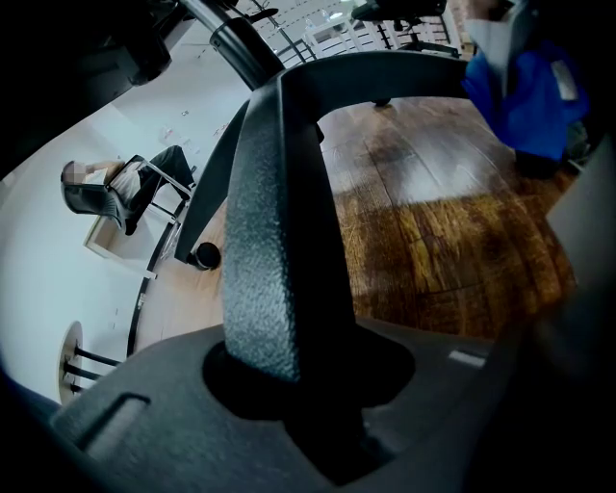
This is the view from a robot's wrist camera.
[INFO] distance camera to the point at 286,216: 8.4 cm
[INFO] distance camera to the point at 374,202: 16.1 cm
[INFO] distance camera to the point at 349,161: 21.7 cm
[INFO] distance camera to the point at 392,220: 14.0 cm
